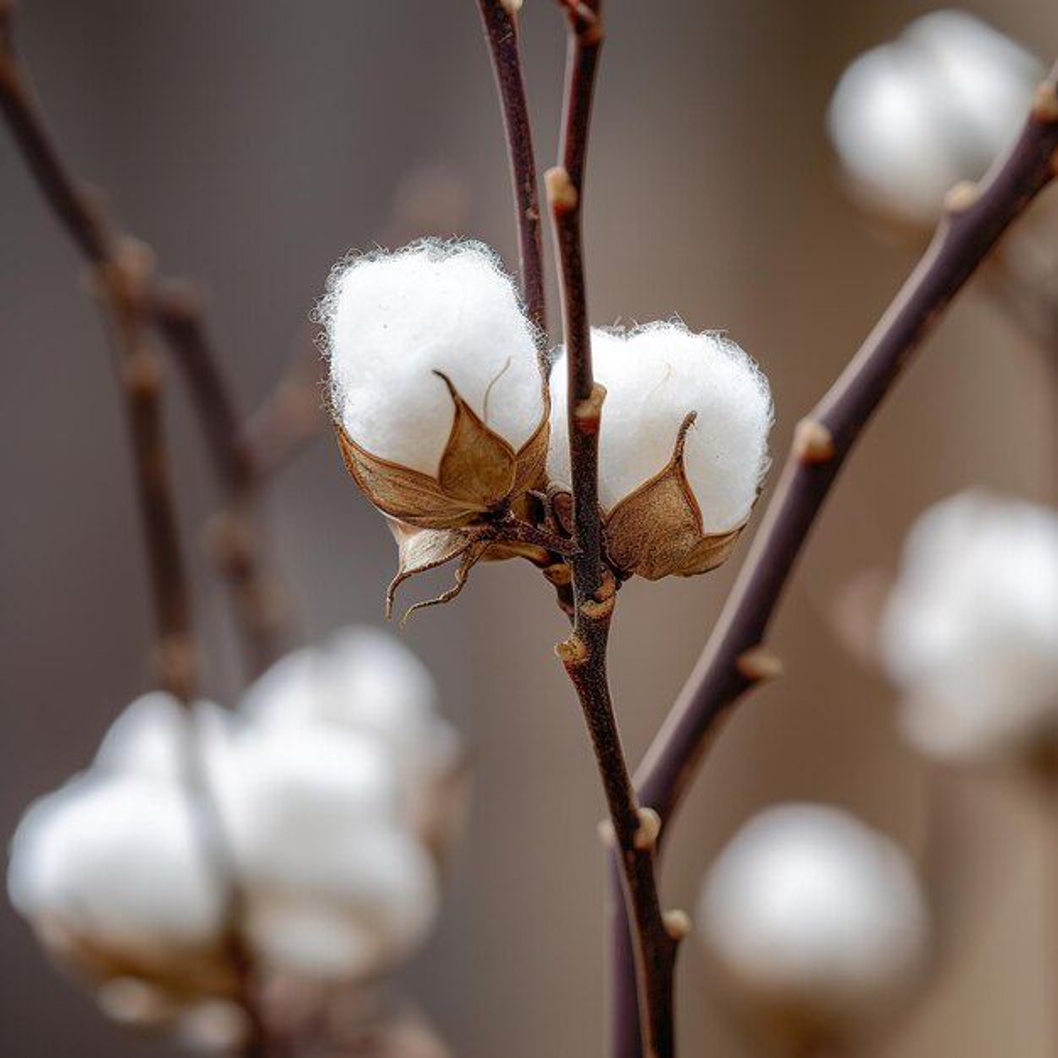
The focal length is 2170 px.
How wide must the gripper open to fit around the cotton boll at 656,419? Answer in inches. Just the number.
1.6

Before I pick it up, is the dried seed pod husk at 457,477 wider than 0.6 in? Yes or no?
Yes

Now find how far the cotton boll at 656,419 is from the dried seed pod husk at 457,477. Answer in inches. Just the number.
1.6

